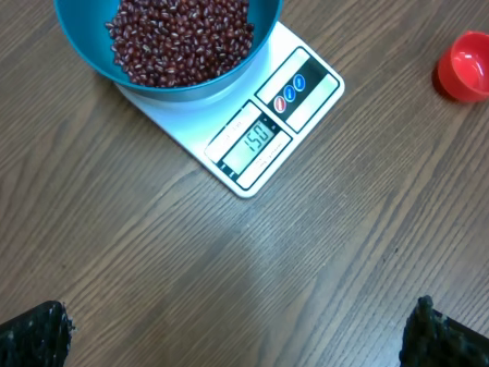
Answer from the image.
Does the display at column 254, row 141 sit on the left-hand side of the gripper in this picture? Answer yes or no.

No

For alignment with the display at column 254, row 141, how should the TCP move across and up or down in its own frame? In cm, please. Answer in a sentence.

The alignment correction needed for the display at column 254, row 141 in the end effector's frame is 1.1 cm right and 2.6 cm down.

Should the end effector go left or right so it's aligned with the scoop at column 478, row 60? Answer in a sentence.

Aligning the TCP with the scoop at column 478, row 60 requires a shift to the right.

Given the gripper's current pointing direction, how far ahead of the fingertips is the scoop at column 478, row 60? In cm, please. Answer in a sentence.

The remaining forward travel before the fingers are even with the scoop at column 478, row 60 is 30.5 cm.

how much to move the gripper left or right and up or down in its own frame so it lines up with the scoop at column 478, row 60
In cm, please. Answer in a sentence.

The in-plane displacement from the gripper axis to the scoop at column 478, row 60 amounts to 23.6 cm right and 4.1 cm up.

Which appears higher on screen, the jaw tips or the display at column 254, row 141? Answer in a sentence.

The display at column 254, row 141 is higher in the photo.

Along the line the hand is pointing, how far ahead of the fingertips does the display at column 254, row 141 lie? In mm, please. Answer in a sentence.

Only counting the approach direction, the display at column 254, row 141 is forward of the fingertip plane by 248 mm.

